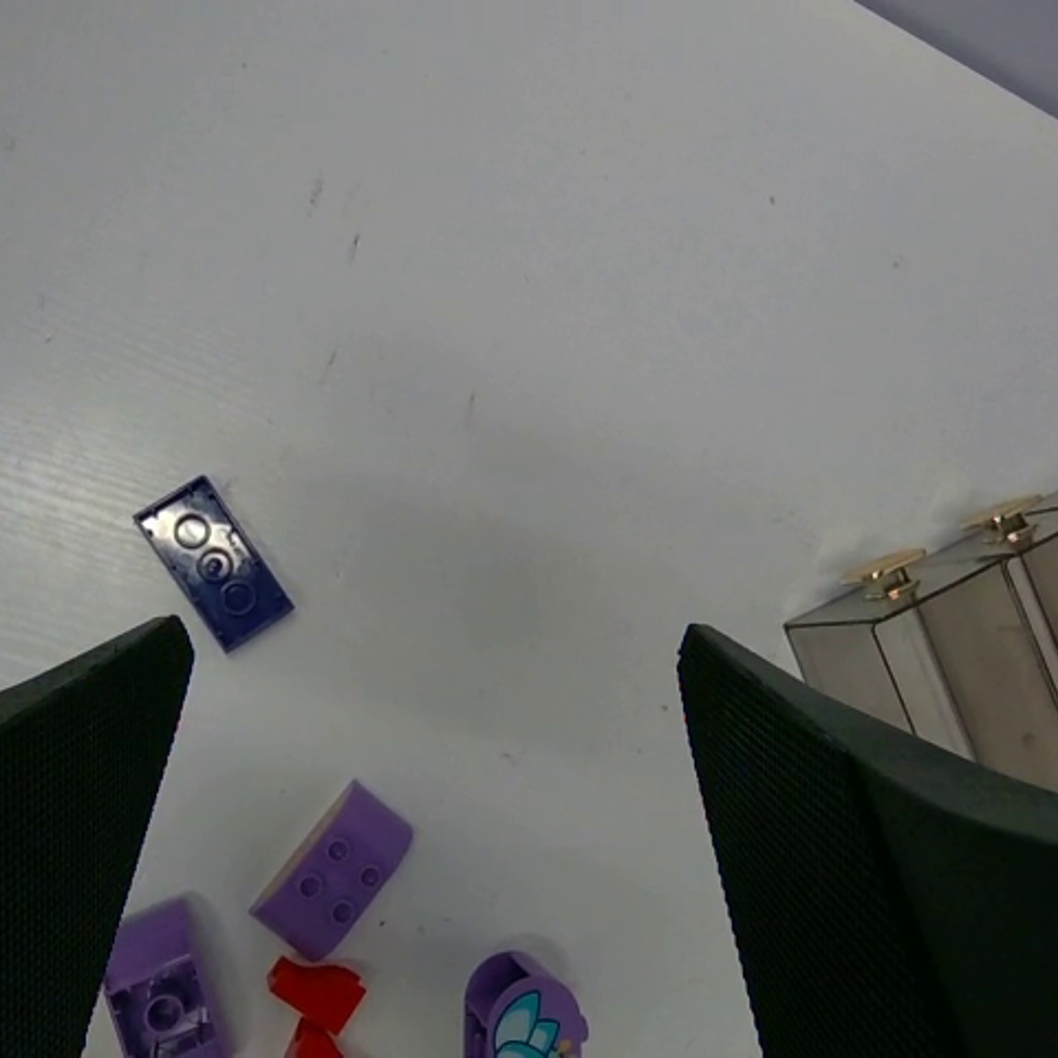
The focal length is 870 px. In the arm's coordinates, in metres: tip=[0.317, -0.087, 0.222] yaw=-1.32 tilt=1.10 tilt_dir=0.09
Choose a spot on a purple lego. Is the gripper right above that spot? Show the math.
Purple lego: at (342, 865)
Spot straight below the gripper: (299, 672)
Error right in the picture ~ 0.017 m
Error up in the picture ~ -0.070 m
Picture right, in the arm's axes = (cos(yaw), sin(yaw)) = (cos(-1.32), sin(-1.32)) = (0.248, -0.969)
Picture up, in the arm's axes = (-sin(yaw), cos(yaw)) = (0.969, 0.248)
Move = error right * picture right + error up * picture up = 0.017 * (0.248, -0.969) + (-0.070) * (0.969, 0.248) = (-0.064, -0.034) m
Goal = tip + move = (0.317, -0.087) + (-0.064, -0.034) = (0.253, -0.121) m
Length of the move = sqrt((-0.064)**2 + (-0.034)**2) = 0.072 m
Lined up (within 0.02 m)? 0.072 >= 0.02, so no
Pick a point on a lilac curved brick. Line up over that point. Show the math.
Lilac curved brick: at (523, 1012)
Spot straight below the gripper: (299, 672)
Error right in the picture ~ 0.086 m
Error up in the picture ~ -0.125 m
Picture right, in the arm's axes = (cos(yaw), sin(yaw)) = (cos(-1.32), sin(-1.32)) = (0.248, -0.969)
Picture up, in the arm's axes = (-sin(yaw), cos(yaw)) = (0.969, 0.248)
Move = error right * picture right + error up * picture up = 0.086 * (0.248, -0.969) + (-0.125) * (0.969, 0.248) = (-0.100, -0.114) m
Goal = tip + move = (0.317, -0.087) + (-0.100, -0.114) = (0.217, -0.201) m
Length of the move = sqrt((-0.100)**2 + (-0.114)**2) = 0.152 m
Already lined up (within 0.02 m)? 0.152 >= 0.02, so no
